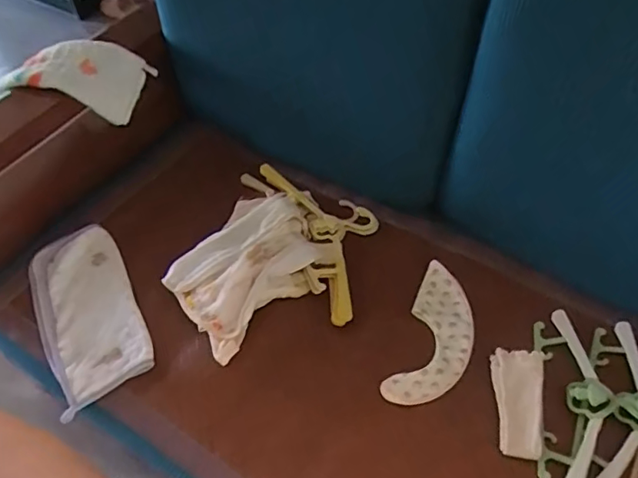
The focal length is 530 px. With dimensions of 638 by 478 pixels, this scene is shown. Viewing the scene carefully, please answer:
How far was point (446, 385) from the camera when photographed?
2.236 feet

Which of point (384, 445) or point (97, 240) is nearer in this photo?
point (384, 445)

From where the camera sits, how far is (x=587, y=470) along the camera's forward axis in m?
0.627

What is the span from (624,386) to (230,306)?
1.732 feet

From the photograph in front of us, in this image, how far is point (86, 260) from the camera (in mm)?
748

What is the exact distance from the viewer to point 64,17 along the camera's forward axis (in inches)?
39.81

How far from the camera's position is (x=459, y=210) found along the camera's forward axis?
823 mm

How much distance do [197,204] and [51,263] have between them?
0.254m

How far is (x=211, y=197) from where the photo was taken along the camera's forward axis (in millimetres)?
917

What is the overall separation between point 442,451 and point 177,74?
587 mm

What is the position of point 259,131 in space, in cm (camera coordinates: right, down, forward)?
(-10.0, -18.0, 88.7)

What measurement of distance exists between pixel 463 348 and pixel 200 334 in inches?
13.88

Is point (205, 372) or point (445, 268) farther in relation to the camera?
point (445, 268)

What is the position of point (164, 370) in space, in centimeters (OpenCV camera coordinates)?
(-20.4, 17.3, 70.0)

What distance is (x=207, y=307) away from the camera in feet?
2.277

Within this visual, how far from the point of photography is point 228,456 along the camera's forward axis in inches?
25.89

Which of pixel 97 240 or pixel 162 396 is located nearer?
pixel 162 396

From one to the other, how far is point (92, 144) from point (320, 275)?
15.80 inches

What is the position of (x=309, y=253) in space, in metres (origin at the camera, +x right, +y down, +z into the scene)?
(-0.013, 0.020, 0.742)

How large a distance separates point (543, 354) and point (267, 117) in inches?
20.82

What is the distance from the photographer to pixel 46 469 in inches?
8.56
